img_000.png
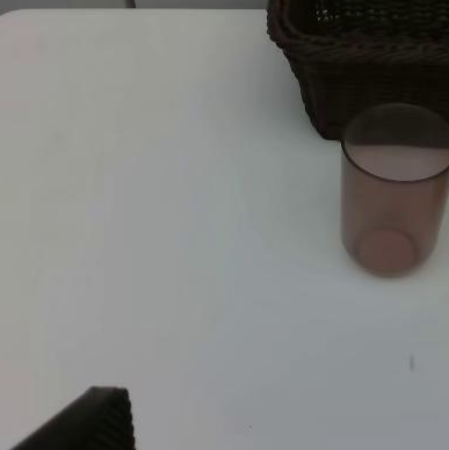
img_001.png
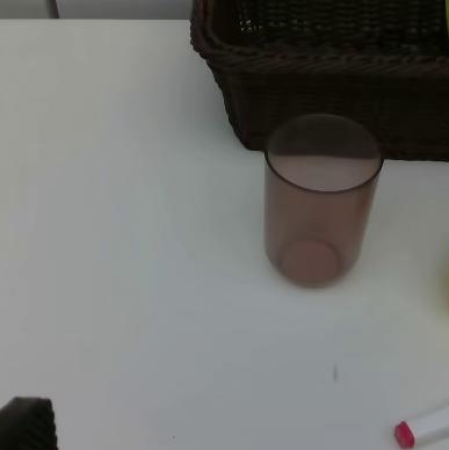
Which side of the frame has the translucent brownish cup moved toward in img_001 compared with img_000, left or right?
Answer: left
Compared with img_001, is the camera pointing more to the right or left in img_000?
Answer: left
